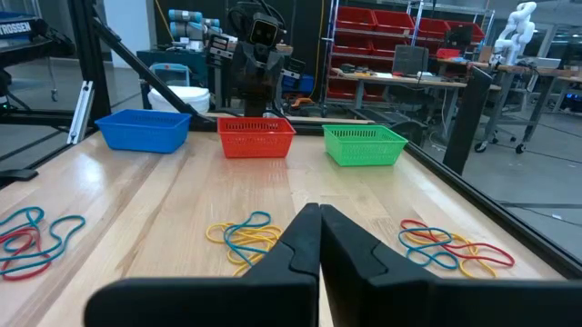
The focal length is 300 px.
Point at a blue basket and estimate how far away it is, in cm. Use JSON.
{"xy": [148, 131], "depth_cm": 55.4}
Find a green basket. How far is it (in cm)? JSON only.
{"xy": [360, 144], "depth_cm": 56.7}
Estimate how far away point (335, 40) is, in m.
3.64
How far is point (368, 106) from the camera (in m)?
3.50
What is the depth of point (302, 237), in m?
0.08
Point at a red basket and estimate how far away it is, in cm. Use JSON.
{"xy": [255, 137], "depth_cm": 57.1}
